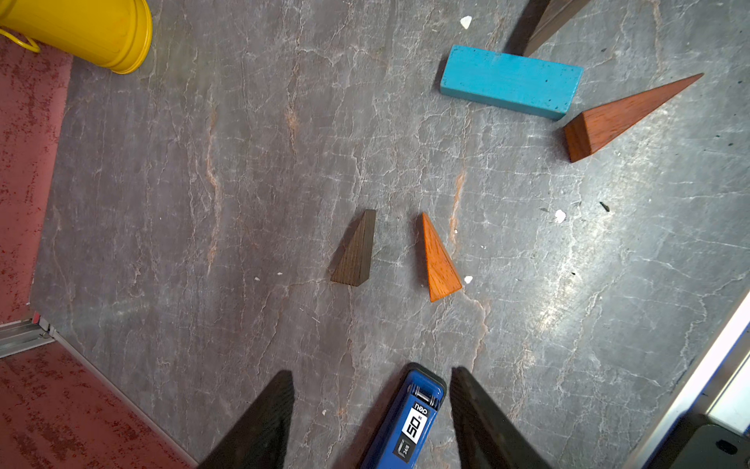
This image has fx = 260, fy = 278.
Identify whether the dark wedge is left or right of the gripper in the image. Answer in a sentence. The lateral correction needed for the dark wedge is to the left.
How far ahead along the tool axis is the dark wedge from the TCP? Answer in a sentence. The remaining forward travel before the fingers are even with the dark wedge is 12.2 cm.
